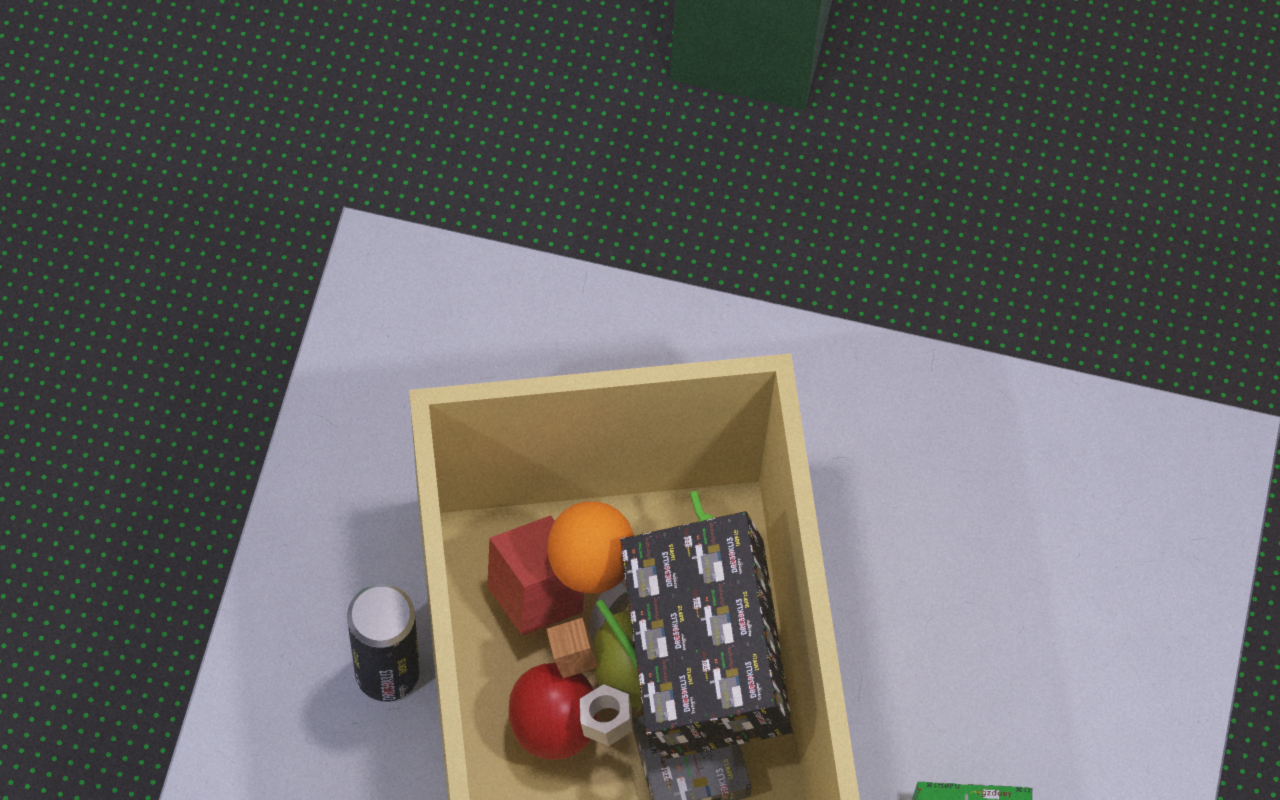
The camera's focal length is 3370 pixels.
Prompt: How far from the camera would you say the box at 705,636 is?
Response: ~2.57 m

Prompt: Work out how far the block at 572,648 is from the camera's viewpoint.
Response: ~2.65 m

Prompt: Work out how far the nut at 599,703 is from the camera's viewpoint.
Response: ~2.66 m

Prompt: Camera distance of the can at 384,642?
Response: ~2.62 m

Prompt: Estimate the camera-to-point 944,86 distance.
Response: ~3.80 m

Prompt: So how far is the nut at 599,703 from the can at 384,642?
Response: ~0.18 m

